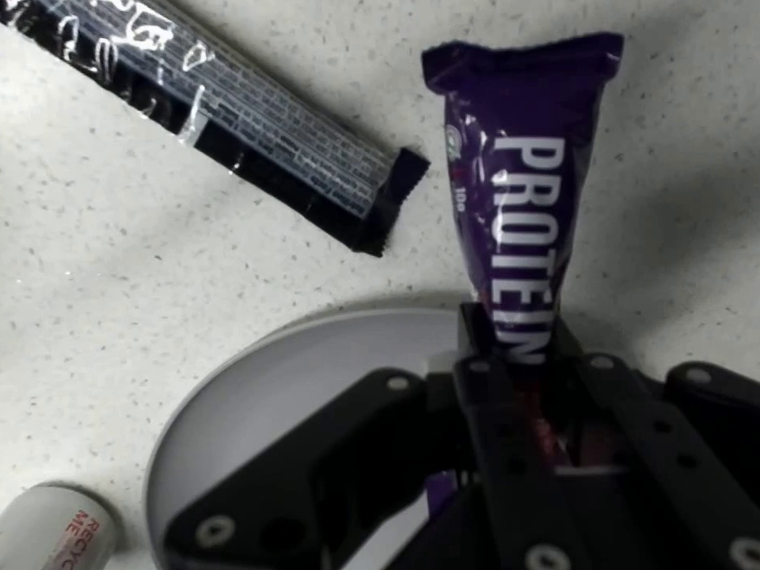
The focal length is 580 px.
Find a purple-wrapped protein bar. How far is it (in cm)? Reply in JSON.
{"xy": [522, 93], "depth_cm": 12.3}
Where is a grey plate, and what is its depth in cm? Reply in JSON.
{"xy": [294, 370], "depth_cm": 26.4}
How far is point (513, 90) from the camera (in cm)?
12.3
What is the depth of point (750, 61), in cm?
21.2
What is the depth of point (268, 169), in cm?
21.1
